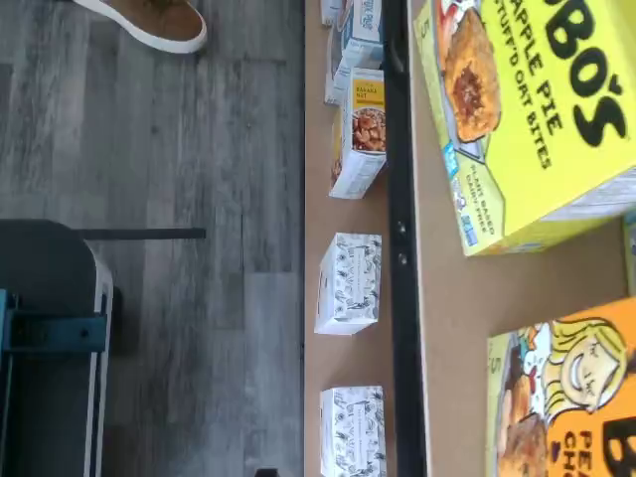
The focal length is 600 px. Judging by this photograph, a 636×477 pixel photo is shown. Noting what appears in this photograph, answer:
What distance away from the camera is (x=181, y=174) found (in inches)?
42.34

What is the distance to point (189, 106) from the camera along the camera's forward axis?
1113mm

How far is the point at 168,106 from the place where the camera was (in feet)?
3.635

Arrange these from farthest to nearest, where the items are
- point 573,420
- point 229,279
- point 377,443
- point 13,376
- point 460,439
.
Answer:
point 229,279 > point 377,443 > point 13,376 > point 460,439 > point 573,420

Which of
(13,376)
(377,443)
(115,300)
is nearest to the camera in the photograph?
(13,376)

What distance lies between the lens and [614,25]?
0.213 m

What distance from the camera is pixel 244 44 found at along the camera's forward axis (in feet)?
3.808

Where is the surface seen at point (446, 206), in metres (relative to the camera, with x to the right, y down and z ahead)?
(0.070, -0.025, 0.350)

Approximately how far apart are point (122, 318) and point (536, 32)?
34.73 inches

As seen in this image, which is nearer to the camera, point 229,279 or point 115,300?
point 115,300

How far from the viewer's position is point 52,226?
2.306 feet

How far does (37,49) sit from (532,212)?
1.103 metres

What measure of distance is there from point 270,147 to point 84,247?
48.2 centimetres

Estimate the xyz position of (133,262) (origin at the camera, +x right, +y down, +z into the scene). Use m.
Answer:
(-0.328, 0.023, 1.024)

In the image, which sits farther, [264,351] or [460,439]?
[264,351]

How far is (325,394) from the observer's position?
0.840m

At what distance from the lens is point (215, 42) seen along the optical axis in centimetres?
115.6

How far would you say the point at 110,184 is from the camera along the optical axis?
105.6 centimetres

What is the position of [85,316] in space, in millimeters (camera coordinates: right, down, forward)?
(-265, 74, 665)

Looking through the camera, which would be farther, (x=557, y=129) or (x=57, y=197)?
(x=57, y=197)

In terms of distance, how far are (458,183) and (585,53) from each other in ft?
0.382

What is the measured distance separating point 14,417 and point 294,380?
45.8 cm

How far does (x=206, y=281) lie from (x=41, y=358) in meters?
0.387
